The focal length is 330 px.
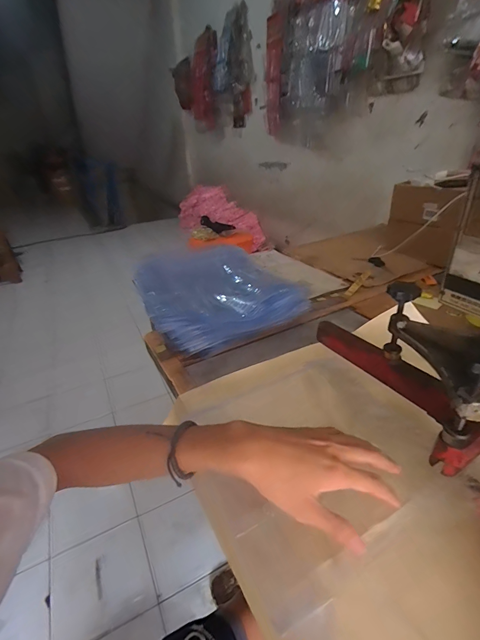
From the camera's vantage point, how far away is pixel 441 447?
315 mm

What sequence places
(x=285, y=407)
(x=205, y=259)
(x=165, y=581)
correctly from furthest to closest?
(x=165, y=581), (x=205, y=259), (x=285, y=407)

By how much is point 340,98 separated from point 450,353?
2402 mm

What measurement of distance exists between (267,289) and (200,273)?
204mm

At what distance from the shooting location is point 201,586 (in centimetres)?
103.6

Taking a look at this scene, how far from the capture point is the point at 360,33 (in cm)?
188.0

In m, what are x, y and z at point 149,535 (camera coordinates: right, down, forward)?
(-0.326, 0.777, 1.180)

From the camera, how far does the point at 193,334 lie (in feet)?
1.92

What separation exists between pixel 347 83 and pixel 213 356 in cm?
228.2

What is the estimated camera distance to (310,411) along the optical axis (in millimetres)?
457

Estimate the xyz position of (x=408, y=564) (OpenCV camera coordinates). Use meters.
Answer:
(0.148, 0.216, 0.289)

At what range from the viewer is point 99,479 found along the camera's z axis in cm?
36.5

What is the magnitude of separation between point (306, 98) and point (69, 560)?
9.442 ft

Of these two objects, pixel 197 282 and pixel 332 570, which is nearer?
pixel 332 570

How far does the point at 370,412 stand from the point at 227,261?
539 millimetres

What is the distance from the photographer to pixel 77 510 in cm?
122.4

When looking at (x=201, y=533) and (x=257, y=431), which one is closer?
(x=257, y=431)

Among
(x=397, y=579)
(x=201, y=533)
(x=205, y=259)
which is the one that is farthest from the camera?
(x=201, y=533)

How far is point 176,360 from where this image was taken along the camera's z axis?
60.1 centimetres

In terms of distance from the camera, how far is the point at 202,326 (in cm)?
58.3

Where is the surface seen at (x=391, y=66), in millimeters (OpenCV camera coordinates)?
(845, -1419, 1832)

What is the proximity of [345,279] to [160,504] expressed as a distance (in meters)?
1.07

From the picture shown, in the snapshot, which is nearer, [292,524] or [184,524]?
[292,524]
